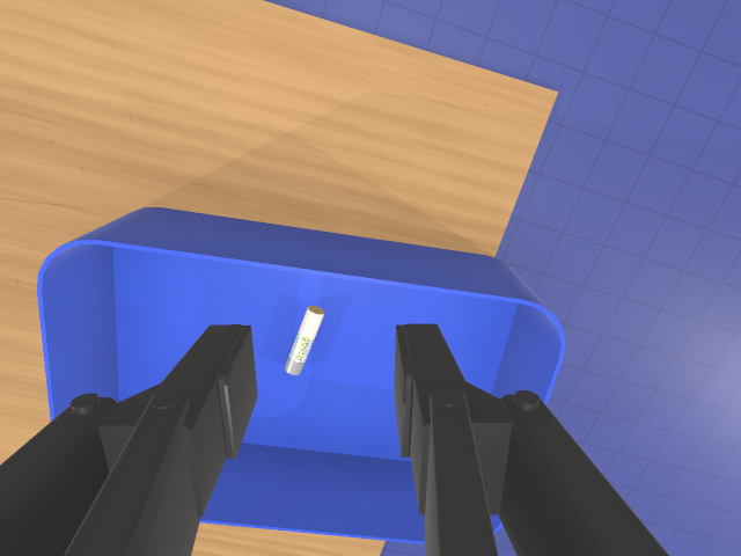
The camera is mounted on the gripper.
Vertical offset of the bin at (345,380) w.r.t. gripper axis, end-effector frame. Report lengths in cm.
down: 9.8 cm
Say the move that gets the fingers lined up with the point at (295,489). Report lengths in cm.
left: 3.1 cm, down: 15.2 cm
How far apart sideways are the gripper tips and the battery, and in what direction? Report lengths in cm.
left: 2.4 cm
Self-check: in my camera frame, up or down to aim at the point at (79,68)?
up
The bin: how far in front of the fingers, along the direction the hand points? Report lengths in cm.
about 14.0 cm
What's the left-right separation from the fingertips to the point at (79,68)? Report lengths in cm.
left: 13.0 cm
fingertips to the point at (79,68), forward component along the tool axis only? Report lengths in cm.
about 14.2 cm
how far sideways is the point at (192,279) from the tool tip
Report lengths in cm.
left: 8.8 cm
